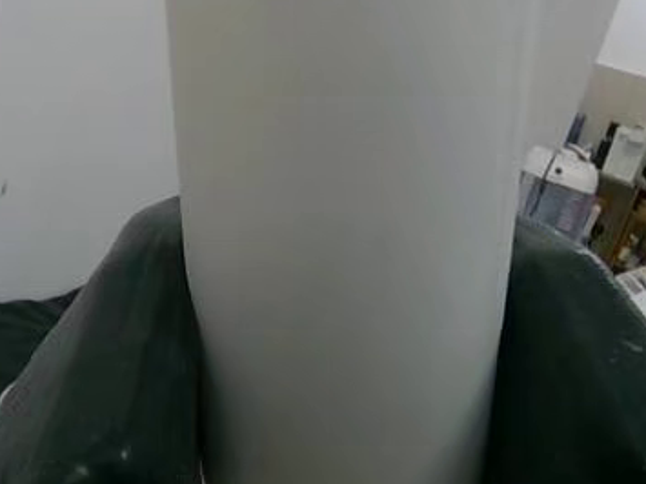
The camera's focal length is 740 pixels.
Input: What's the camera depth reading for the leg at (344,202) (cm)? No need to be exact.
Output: approx. 6 centimeters
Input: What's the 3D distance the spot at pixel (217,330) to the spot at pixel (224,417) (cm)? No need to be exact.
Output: approx. 1 centimeter
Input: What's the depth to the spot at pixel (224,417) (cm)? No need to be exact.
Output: approx. 7 centimeters
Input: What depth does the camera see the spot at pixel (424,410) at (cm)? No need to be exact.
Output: approx. 7 centimeters
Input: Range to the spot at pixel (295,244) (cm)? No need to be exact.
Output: approx. 6 centimeters
